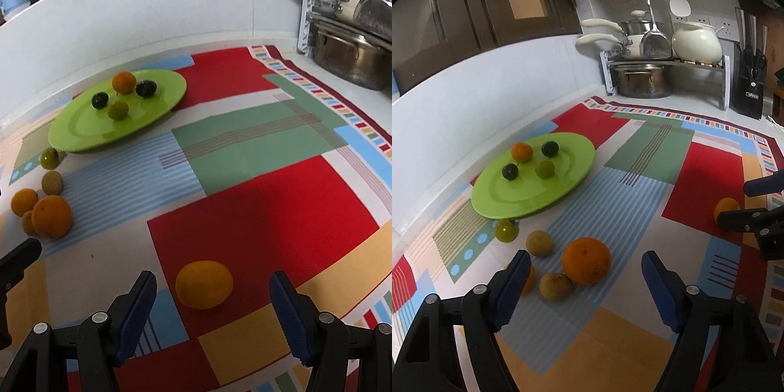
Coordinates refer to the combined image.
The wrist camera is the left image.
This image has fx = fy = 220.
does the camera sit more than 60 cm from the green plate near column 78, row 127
no
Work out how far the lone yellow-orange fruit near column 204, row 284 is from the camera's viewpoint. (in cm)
About 11.9 cm from the camera.
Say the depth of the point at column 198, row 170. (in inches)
Roughly 8.1 in from the viewpoint.
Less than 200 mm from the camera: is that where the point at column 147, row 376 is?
yes
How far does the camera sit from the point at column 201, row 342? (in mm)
Depth: 119 mm.
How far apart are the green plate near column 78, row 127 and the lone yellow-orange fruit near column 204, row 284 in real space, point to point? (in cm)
Around 29.2 cm, point to point.
